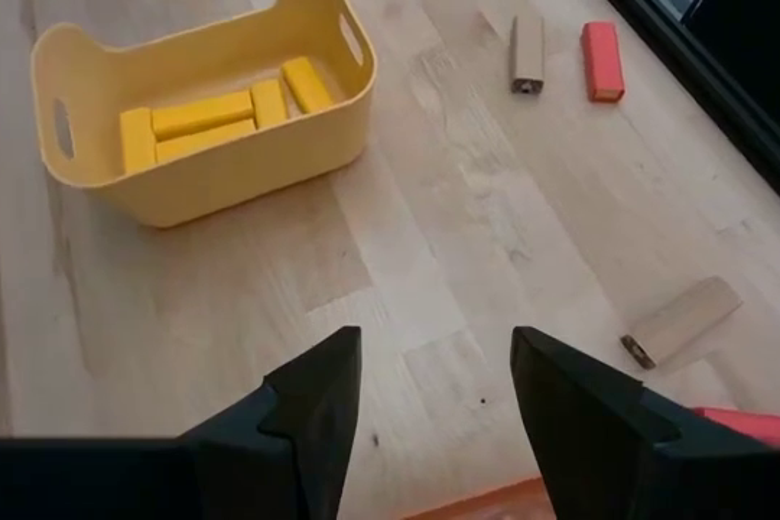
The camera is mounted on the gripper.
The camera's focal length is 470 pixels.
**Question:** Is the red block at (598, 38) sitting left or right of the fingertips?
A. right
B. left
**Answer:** A. right

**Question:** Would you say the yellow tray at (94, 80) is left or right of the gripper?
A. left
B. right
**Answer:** A. left

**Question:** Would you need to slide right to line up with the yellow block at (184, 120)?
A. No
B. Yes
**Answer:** A. No

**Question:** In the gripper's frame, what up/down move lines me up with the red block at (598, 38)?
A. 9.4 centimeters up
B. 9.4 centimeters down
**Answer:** A. 9.4 centimeters up

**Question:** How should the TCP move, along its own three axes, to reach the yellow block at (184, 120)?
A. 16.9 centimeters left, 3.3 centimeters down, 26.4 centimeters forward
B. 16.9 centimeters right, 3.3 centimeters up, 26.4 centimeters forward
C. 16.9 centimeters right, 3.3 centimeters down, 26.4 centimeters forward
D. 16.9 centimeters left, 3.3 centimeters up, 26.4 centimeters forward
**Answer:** D. 16.9 centimeters left, 3.3 centimeters up, 26.4 centimeters forward

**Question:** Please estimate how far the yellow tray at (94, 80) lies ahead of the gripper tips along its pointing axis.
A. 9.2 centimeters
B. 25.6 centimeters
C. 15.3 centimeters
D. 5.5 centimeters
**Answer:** B. 25.6 centimeters

